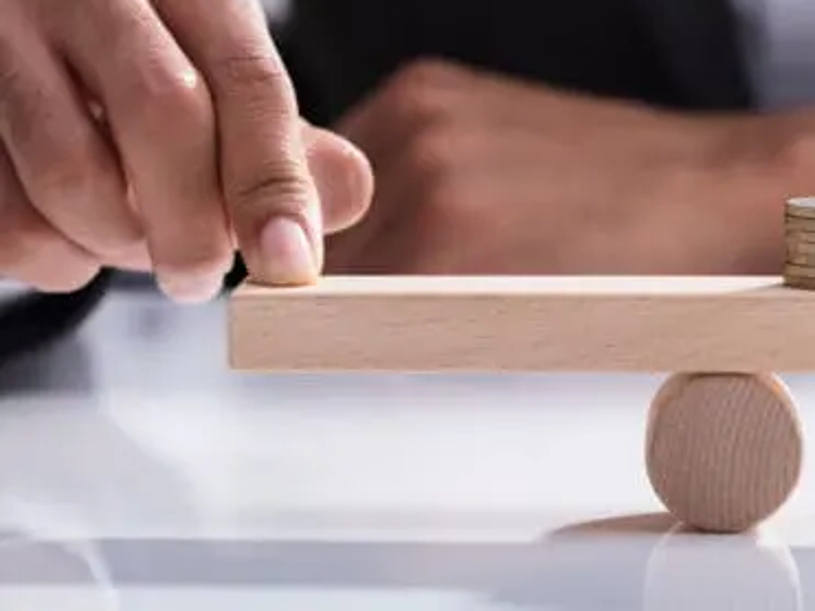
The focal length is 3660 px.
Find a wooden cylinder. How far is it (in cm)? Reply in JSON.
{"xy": [723, 449], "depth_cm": 72.8}
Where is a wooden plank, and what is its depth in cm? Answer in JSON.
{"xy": [704, 324], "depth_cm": 72.7}
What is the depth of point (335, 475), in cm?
77.6
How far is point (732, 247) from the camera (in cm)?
93.5
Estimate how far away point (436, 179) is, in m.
0.95
